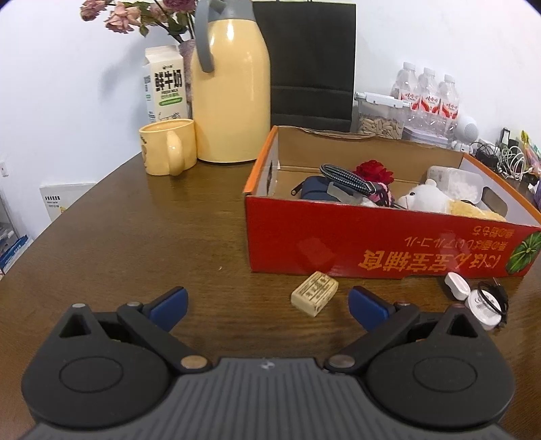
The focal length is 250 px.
depth at the surface at (x=383, y=337) (mm) = 71
Distance (the surface at (x=426, y=294), the surface at (x=170, y=356)) (mm) = 198
the surface at (x=393, y=87) rearward offset from the surface at (x=170, y=356) (mm) = 448
the surface at (x=136, y=237) distance to camera (mm) = 245
